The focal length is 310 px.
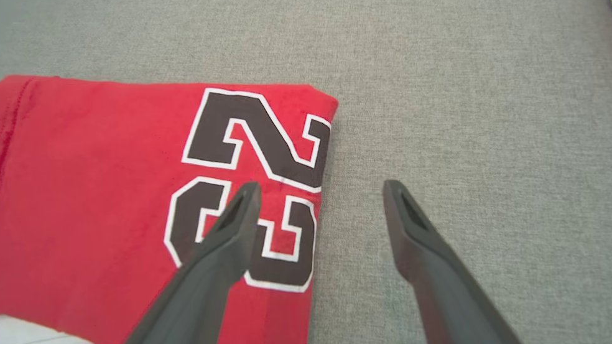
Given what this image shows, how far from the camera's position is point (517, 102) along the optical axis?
0.606 ft

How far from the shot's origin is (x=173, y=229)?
0.508ft

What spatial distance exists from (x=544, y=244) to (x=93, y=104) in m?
0.265

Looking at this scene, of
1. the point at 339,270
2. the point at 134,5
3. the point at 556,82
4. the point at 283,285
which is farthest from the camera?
the point at 134,5

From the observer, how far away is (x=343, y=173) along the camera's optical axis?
182 millimetres

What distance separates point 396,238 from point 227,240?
0.048m

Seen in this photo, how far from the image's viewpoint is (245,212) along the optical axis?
95mm

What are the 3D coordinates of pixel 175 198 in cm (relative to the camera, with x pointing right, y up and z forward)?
(-6.7, -1.3, 15.8)

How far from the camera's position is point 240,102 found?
0.166 metres

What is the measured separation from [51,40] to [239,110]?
0.250 meters

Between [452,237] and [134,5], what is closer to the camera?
[452,237]

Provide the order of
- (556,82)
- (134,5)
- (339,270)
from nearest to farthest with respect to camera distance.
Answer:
(339,270) < (556,82) < (134,5)

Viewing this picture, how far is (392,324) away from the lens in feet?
0.506

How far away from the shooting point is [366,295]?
160 mm

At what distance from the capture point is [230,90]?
169 mm

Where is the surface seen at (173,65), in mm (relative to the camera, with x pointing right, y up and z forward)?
(-103, 83, 237)

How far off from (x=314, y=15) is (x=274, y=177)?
0.154 m

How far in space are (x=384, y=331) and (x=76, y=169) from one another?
191 mm

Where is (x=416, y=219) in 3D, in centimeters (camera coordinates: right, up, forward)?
(3.1, -1.3, 8.7)

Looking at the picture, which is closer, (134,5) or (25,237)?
(25,237)

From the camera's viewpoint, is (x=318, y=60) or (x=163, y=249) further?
(x=318, y=60)

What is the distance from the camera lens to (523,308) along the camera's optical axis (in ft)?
0.485

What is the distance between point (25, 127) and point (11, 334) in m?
0.123
